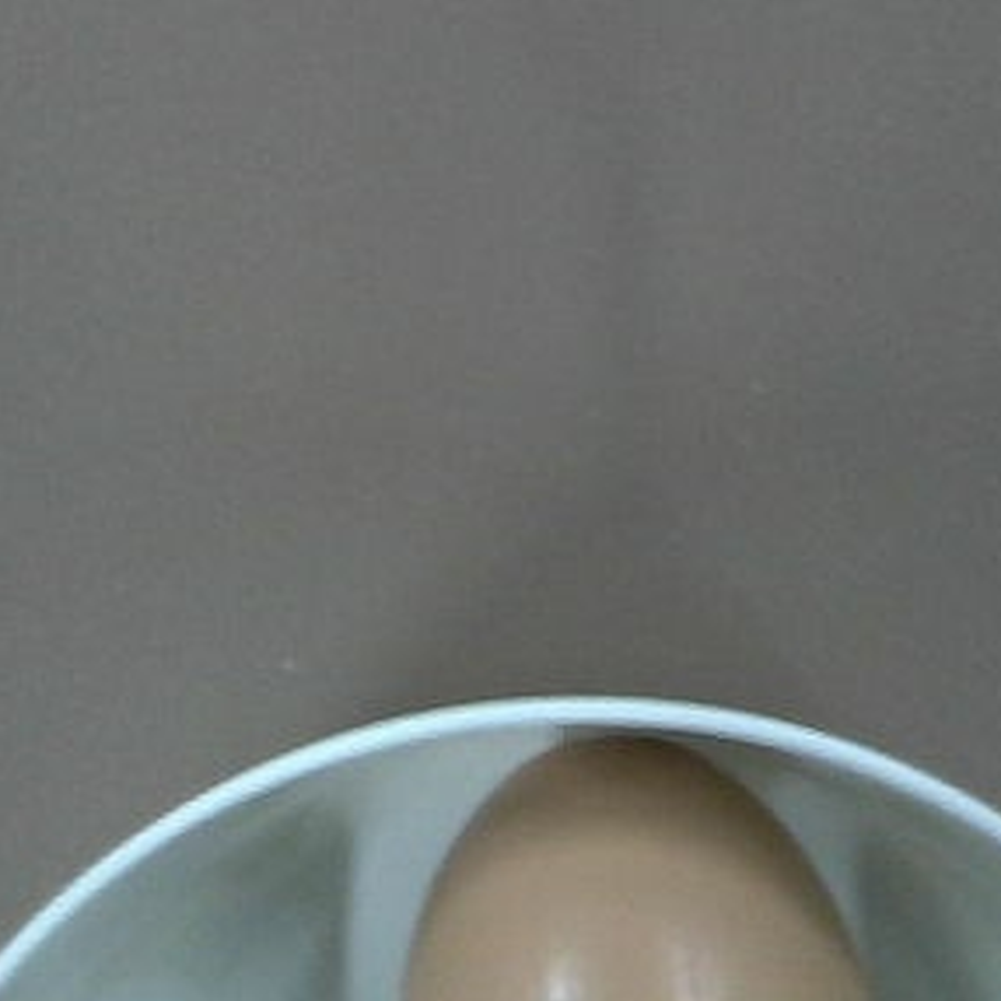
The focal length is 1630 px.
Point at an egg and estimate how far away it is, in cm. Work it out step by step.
Pixel: (635, 950)
Endpoints: (418, 927), (841, 927)
Size in the image = 841 - 418 = 423 px
Physical size ≈ 3.7 cm
Depth = focal length · physical size / size in the image = 1630 · 3.7 / 423 = 14.3 cm
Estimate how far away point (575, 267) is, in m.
0.171
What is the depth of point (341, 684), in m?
0.171
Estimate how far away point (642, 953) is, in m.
0.131
